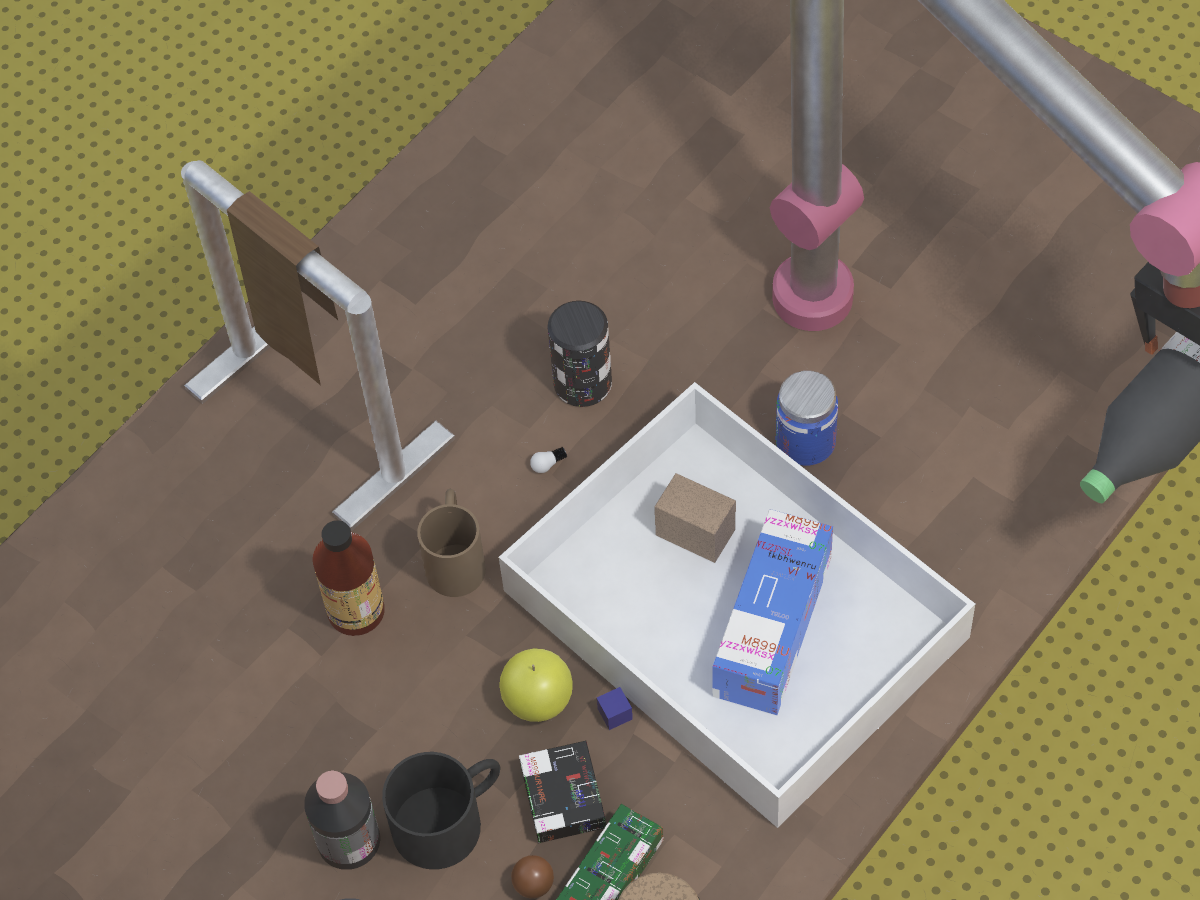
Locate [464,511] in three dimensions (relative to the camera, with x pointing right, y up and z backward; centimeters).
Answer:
(-14.4, -6.5, -280.9)

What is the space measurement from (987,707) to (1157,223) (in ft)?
4.05

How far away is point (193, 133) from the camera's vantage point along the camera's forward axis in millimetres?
3995

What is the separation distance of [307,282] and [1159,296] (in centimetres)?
88.2

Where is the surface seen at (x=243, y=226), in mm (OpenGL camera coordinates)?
(-362, 227, -2688)

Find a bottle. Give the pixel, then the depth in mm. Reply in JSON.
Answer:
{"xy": [348, 580], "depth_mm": 2732}

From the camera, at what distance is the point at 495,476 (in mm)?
2928

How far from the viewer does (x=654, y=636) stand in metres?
2.81

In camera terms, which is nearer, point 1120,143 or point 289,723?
point 1120,143

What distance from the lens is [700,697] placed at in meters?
2.77

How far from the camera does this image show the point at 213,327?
3.81 m

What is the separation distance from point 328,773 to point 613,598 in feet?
1.32

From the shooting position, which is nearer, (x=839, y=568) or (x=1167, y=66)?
(x=839, y=568)

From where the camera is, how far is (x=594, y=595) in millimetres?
2842

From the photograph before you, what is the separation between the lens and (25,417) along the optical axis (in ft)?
12.28

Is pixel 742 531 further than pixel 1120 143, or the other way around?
pixel 742 531

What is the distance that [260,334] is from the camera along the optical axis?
286.5cm

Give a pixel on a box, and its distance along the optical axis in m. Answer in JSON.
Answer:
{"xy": [695, 517], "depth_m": 2.813}

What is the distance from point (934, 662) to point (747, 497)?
0.29 metres
